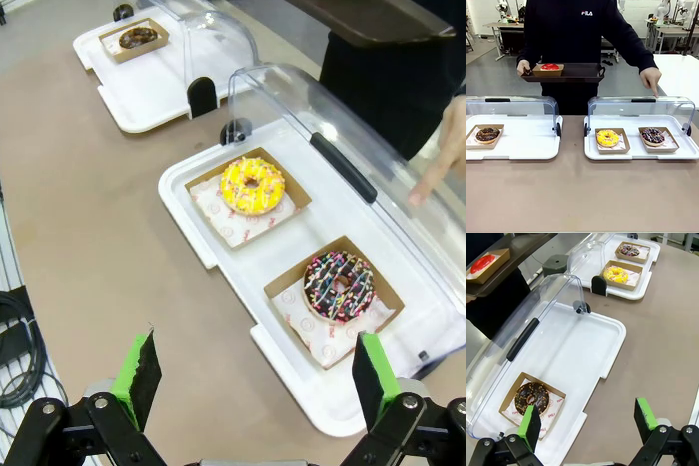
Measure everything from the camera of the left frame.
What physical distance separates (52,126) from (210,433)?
0.628 metres

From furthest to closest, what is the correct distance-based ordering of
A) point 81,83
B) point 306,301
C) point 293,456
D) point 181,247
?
1. point 81,83
2. point 181,247
3. point 306,301
4. point 293,456

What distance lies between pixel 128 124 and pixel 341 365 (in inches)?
20.34

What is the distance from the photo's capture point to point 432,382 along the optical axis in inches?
16.11

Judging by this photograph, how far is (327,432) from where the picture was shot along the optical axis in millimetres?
369

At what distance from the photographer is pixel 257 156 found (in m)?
0.558

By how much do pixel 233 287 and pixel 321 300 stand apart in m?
0.113

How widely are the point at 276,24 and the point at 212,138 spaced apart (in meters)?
2.330

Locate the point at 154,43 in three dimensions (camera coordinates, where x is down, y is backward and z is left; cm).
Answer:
(-43.5, -74.3, 18.3)

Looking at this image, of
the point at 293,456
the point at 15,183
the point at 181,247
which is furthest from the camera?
the point at 15,183

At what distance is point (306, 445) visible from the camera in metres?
0.381

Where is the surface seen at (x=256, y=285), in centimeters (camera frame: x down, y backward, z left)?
(7.0, -47.8, -3.1)

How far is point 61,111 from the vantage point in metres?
0.674

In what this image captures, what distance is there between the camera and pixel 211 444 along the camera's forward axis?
0.385 meters

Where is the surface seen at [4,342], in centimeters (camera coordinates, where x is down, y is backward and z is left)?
(20.4, -57.1, 43.6)

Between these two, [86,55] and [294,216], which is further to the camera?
[86,55]

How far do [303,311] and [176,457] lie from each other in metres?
0.248

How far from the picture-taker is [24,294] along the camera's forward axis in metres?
0.621

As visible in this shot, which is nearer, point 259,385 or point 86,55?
point 259,385

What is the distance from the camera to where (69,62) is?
0.768m

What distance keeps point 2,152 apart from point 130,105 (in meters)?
0.287

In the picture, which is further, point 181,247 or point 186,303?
point 181,247

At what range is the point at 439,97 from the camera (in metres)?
0.566
